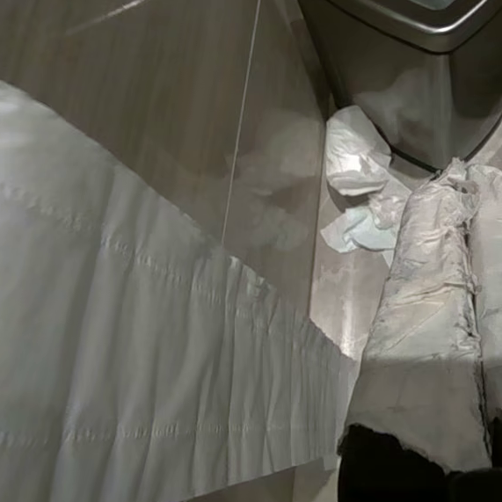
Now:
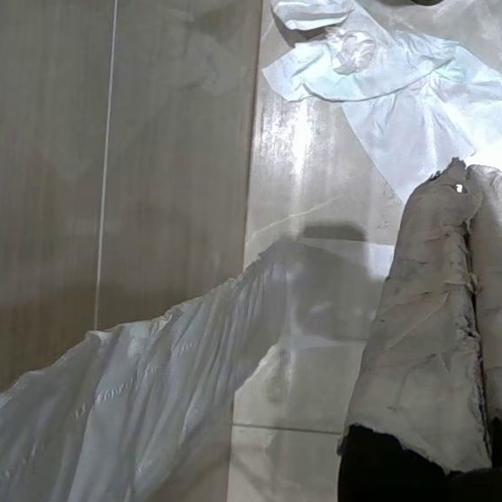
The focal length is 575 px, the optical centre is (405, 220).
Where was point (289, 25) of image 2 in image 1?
[341, 192]
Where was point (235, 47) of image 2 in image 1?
[300, 215]
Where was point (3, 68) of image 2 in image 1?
[177, 177]
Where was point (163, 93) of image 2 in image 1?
[254, 224]
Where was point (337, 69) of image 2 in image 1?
[378, 225]
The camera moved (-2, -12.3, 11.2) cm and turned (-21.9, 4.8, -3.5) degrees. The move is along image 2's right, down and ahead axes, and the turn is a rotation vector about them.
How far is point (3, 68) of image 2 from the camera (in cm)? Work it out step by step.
Match in image 1: (177, 177)
Lens distortion: too large to triangulate
Depth by eye: about 23.4 cm
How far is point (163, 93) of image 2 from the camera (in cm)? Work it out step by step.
Match in image 1: (254, 224)
Lens distortion: small
Without the rotation = (254, 224) rotated by (21.9, -4.8, 3.5) degrees = (194, -22)
Disparity in y = -22 - 93 = -115 px
Pixels from centre = -22 - 220 = -242 px
Depth = (focal length * move down - pixels from centre * move ahead) / disparity = (575 * (-12.3) - (-242) * 11.2) / (-115) = (-7072.5 - (-2710.4)) / (-115) = -4362.1 / (-115) = 37.9 cm
